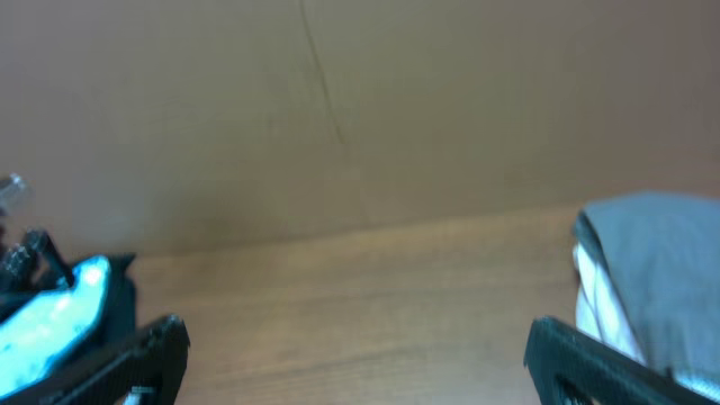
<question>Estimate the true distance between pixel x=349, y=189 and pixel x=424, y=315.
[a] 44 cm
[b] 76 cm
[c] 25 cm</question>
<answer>c</answer>
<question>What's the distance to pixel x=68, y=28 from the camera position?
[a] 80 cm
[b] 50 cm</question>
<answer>b</answer>
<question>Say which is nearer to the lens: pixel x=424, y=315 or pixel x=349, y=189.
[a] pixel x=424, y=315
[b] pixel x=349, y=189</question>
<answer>a</answer>
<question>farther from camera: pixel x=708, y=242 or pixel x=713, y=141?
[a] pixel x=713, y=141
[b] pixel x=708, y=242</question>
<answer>a</answer>
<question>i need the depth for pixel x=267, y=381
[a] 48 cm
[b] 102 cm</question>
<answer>a</answer>
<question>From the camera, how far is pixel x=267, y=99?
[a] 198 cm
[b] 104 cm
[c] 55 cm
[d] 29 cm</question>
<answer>c</answer>
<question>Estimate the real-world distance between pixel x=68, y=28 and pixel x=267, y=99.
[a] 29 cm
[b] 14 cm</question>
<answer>a</answer>
